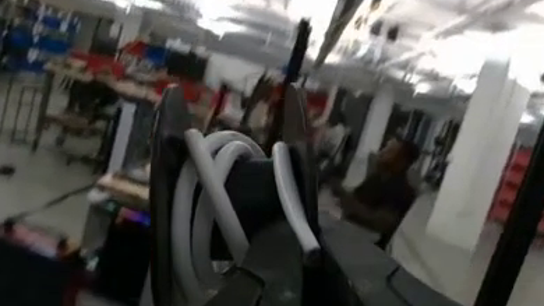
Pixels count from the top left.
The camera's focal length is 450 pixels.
- Can you tell how far point (451, 83) is from the camera?
- 16.4 feet
- Work out how far point (142, 39) is from the camera's viewpoint.
- 16.8 feet
- What's the distance to point (354, 129) from the camera position?
- 16.9 feet
- Is point (141, 299) farther from the camera than point (187, 23), or is it the other way around?
- point (187, 23)
- Could you check if point (371, 81) is closer to the camera than 20 feet?
- yes
- Point (444, 199): less than 30 feet from camera?
- yes
